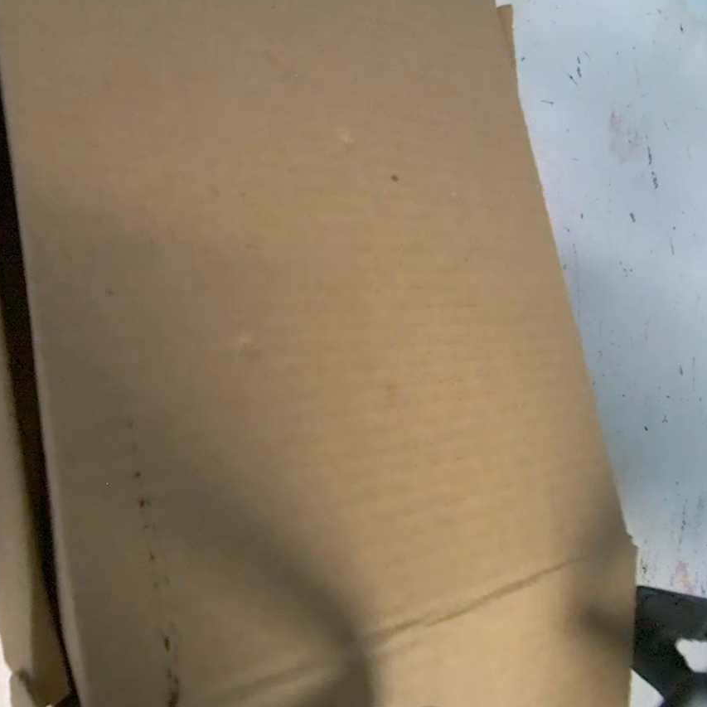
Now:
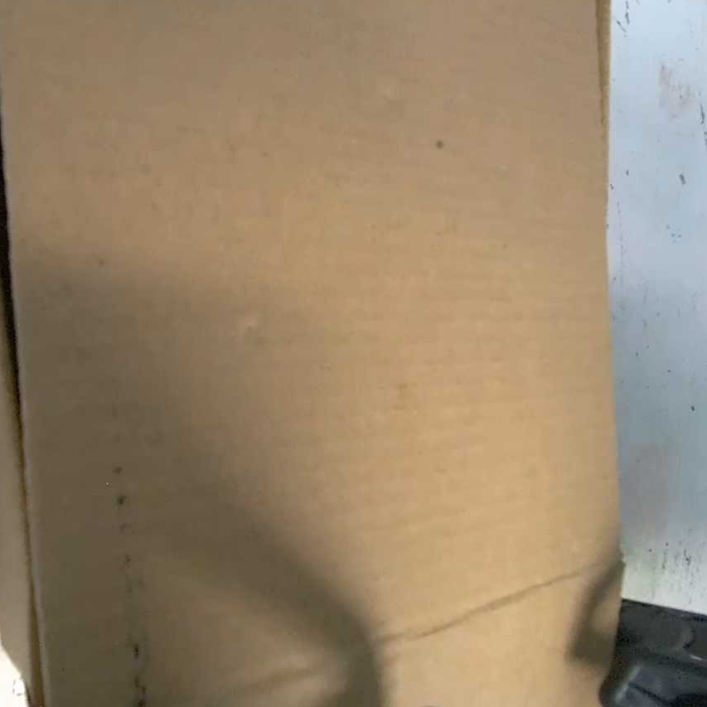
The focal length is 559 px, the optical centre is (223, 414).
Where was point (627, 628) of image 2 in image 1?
moved
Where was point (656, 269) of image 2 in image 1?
[610, 302]
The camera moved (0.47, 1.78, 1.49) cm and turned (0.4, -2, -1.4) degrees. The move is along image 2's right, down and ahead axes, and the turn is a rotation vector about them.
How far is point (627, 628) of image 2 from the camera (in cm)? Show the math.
Same point in image 1: it moved, so can't triangulate
Estimated depth ≈ 14.9 cm
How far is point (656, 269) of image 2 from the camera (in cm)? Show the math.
Same point in image 1: (610, 302)
Lens distortion: small, but non-square pixels can throw off triangulation
Estimated depth ≈ 26.9 cm
